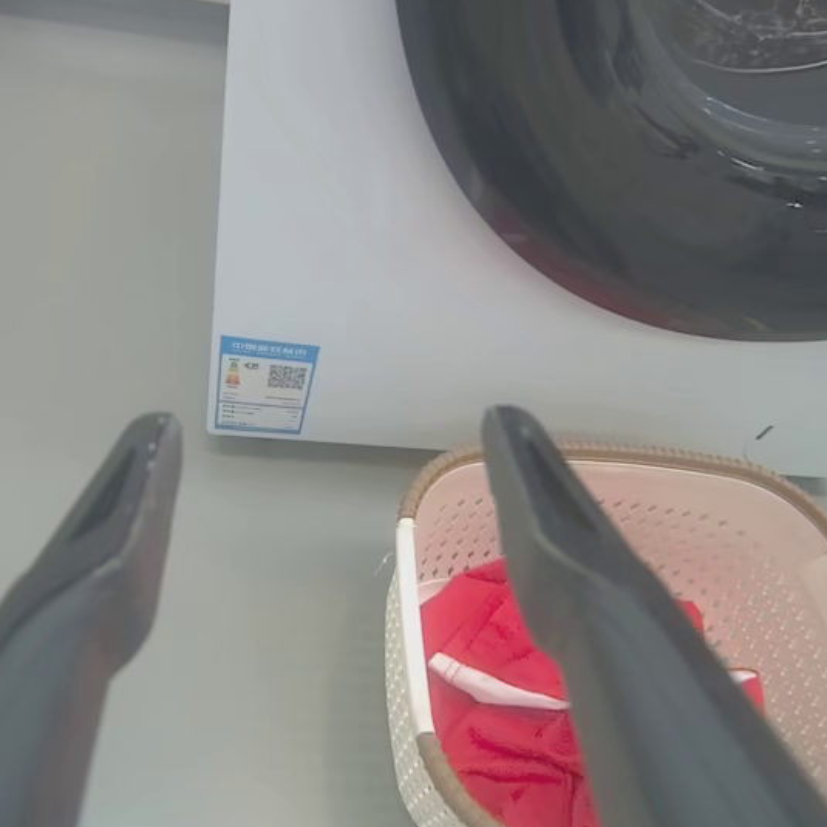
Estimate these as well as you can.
direction to move the laundry basket at pixel (727, 530) to reach the blue-bordered label, left or right: left
The answer for where the washer is vertically in the image relative to the blue-bordered label is up.
Left/right direction to push the washer to the blue-bordered label: left.
the on-screen vertical direction for getting the washer to the laundry basket at pixel (727, 530) is down
